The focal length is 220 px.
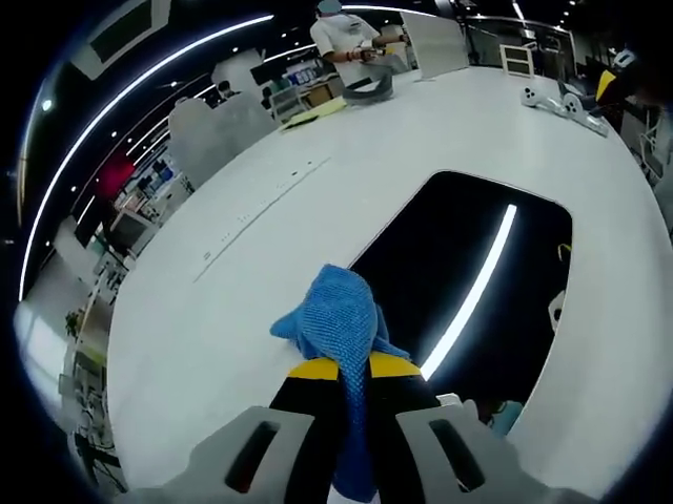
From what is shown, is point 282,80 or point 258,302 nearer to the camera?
point 258,302

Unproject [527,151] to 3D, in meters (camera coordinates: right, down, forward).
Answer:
(0.243, -0.144, 0.204)

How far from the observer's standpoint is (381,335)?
0.404 ft

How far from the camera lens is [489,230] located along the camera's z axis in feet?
0.505

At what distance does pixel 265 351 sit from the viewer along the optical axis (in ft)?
0.532

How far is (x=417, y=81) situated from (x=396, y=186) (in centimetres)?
87.7

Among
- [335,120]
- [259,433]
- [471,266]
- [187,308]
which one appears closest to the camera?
[259,433]

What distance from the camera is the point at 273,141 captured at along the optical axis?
65.5 centimetres

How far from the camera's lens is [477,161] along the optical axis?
0.730 ft

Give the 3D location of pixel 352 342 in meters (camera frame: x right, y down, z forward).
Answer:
(0.001, 0.041, 0.100)

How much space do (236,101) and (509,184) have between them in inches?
41.47

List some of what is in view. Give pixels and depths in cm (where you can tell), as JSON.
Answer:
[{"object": "dark rectangular mirror", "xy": [478, 284]}, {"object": "blue knitted cleaning cloth", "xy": [337, 320], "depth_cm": 11.1}, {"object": "white table", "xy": [263, 231], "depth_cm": 27.7}]

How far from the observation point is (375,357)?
0.315 ft

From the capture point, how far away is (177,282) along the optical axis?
0.968ft

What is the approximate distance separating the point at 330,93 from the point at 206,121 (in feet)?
12.972

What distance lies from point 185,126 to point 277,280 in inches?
36.49

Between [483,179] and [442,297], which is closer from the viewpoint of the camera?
[442,297]

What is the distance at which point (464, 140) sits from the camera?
0.866 feet
